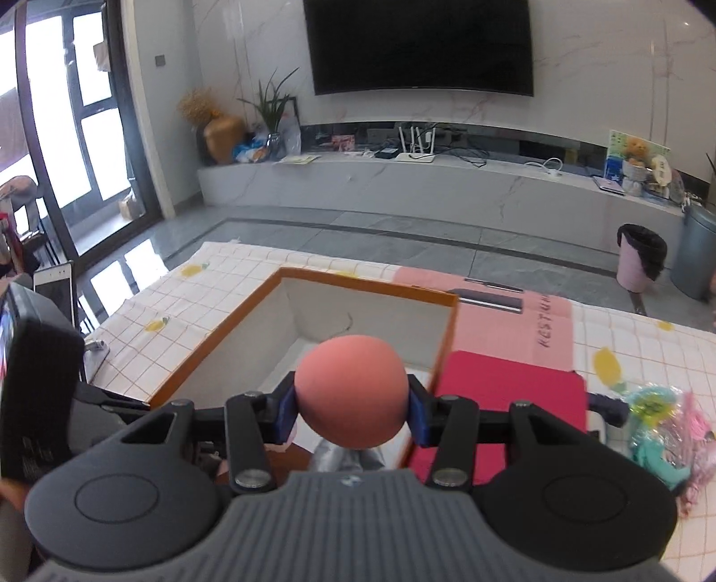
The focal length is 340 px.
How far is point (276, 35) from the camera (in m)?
1.537
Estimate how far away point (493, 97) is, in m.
1.343
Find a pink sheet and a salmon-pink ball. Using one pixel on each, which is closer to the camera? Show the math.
Pink sheet: pixel (515, 323), depth ~ 42.3 cm
Salmon-pink ball: pixel (351, 390), depth ~ 10.7 cm
Comparison: 10.7 < 42.3
Closer to the camera: salmon-pink ball
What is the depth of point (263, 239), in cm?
168.9
